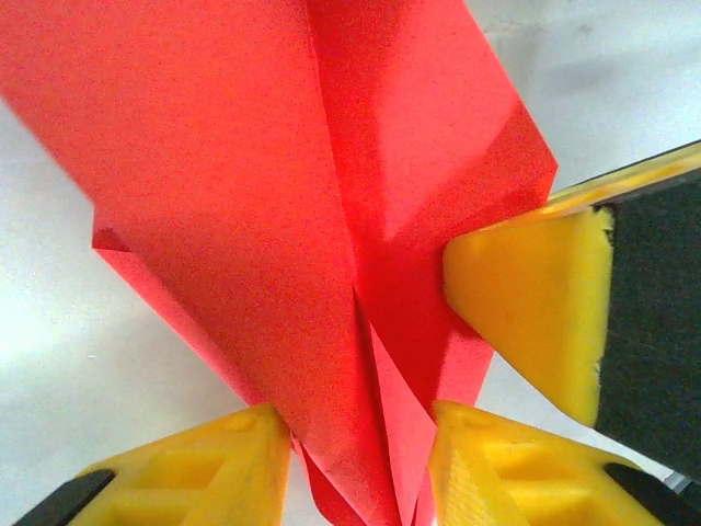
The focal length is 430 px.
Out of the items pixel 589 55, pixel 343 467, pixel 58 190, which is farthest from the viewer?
pixel 589 55

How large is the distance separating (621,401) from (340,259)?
0.196ft

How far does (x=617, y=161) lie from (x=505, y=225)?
10.5 centimetres

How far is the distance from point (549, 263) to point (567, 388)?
2.0 cm

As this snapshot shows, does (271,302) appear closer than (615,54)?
Yes

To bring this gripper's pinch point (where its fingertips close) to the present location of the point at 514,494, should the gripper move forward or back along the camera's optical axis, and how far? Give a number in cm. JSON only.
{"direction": "back", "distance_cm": 3.6}

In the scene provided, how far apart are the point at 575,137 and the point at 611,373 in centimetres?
10.3

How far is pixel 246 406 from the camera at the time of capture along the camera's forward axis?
0.344ft

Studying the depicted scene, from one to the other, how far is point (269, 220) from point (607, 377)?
66 mm

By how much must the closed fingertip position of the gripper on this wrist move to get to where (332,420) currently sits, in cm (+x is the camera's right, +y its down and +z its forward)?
(-0.6, 0.2, 0.8)

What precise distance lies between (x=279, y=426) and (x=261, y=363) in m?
0.014

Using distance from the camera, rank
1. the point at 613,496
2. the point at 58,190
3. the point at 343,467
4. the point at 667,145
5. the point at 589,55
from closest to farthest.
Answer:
the point at 613,496
the point at 58,190
the point at 343,467
the point at 589,55
the point at 667,145

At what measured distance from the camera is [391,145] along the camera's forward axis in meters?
0.094

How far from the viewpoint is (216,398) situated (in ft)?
0.331

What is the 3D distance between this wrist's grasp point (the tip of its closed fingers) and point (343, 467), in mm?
21

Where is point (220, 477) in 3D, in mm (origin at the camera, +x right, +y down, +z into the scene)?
(-19, 32, 63)

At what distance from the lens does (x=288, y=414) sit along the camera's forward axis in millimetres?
96

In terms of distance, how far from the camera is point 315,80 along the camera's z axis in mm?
91

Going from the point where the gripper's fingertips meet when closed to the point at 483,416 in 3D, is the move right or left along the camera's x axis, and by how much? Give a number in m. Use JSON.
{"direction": "right", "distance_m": 0.023}

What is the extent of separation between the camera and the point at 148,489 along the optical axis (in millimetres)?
60

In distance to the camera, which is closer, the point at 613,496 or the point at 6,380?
the point at 613,496

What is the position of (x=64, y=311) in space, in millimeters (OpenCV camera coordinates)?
(-56, 10, 83)

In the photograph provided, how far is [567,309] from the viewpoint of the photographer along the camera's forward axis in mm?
65

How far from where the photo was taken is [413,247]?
9.9 centimetres

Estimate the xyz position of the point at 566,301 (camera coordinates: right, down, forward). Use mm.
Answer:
(33, 6, 65)

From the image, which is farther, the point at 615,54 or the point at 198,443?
the point at 615,54

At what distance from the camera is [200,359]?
0.097m
